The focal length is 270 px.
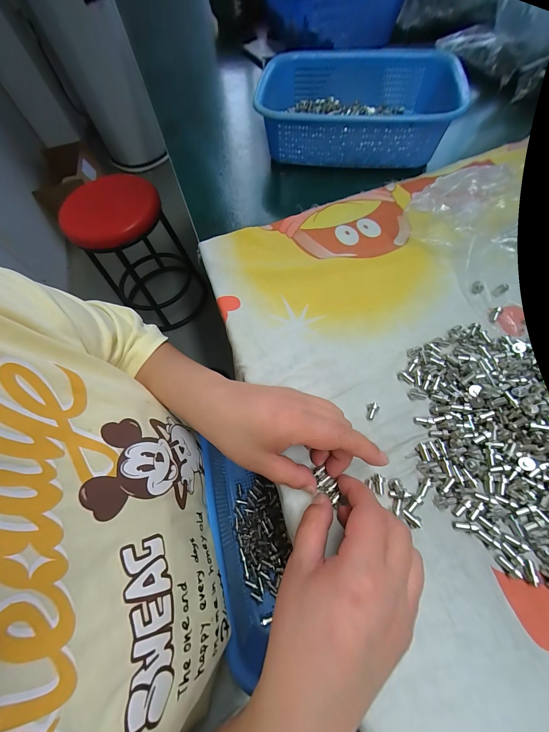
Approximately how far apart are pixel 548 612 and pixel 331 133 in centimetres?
53.2

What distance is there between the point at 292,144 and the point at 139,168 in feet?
6.935

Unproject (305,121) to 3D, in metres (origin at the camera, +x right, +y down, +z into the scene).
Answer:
(0.040, -0.321, 0.357)

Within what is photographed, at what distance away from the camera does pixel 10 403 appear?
156 mm

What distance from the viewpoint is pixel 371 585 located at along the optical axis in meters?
0.149

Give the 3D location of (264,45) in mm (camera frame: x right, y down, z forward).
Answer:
(-21, -711, 604)

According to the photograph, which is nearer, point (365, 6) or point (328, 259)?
point (328, 259)

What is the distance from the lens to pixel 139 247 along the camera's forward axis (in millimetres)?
1245

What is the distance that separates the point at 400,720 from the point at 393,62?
720 millimetres

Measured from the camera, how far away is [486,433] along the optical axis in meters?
0.226

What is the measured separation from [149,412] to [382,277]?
0.286 m

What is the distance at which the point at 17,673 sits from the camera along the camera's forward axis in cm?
12.2

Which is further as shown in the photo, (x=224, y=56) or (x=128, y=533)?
(x=224, y=56)

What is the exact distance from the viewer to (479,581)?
0.197m

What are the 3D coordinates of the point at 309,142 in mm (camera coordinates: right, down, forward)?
(49, -317, 386)

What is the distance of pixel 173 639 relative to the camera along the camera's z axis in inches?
6.74

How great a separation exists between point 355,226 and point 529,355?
243mm

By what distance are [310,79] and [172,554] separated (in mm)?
657

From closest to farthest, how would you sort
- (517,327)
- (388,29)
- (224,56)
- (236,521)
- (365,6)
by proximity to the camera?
(517,327)
(236,521)
(365,6)
(388,29)
(224,56)

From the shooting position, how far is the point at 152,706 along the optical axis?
15.2cm

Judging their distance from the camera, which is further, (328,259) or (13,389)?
(328,259)

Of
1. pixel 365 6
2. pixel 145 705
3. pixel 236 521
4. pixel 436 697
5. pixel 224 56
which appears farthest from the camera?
pixel 224 56

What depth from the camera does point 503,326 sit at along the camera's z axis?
0.281 metres
